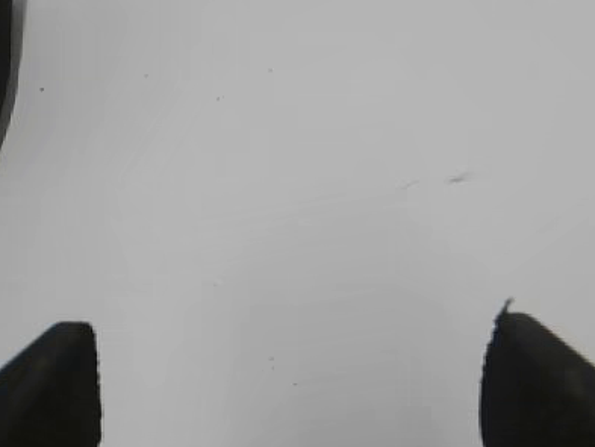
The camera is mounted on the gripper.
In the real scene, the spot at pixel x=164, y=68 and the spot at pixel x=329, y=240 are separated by 14.9 cm, point to point.
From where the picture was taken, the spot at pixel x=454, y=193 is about 38.6 cm away.
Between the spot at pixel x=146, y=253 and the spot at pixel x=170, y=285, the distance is 2.2 cm.
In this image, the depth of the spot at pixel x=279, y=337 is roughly 34.4 cm.
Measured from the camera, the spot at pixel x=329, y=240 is 37.2 cm away.
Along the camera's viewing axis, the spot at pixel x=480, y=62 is 43.4 cm out.
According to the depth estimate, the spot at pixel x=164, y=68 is 43.4 cm from the camera.
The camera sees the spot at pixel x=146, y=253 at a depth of 36.8 cm.
